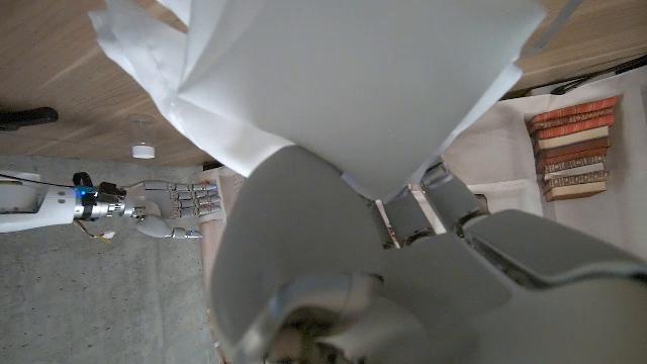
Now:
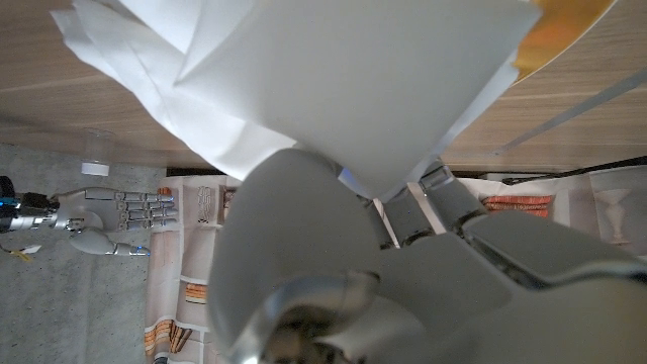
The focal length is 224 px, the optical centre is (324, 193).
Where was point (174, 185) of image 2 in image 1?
[212, 177]
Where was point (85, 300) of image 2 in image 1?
[155, 289]
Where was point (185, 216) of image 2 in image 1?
[225, 205]
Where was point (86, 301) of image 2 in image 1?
[156, 290]
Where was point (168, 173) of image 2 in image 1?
[204, 168]
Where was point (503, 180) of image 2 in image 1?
[553, 91]
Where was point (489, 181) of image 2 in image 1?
[536, 96]
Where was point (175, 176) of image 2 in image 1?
[211, 169]
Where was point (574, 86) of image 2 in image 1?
out of view
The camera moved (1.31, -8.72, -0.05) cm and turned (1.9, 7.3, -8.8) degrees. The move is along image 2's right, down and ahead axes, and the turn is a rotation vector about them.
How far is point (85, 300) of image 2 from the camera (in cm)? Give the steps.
Same point in image 1: (155, 289)
Lens distortion: small, but non-square pixels can throw off triangulation
Estimated depth ~ 83.2 cm
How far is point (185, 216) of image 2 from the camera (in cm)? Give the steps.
Same point in image 1: (225, 205)
Lens distortion: small
Corrected for the turn = (225, 205) rotated by (-1.9, -7.3, 8.8) degrees = (187, 195)
Parallax in y = 195 - 216 = -21 px
Pixels from centre = 195 - 193 = 2 px
Depth = (focal length * move down - pixels from centre * move ahead) / parallax = (224 * (-8.72) - 2 * (-0.05)) / (-21) = (-1953.28 - (-0.1)) / (-21) = -1953.18 / (-21) = 93.0 cm
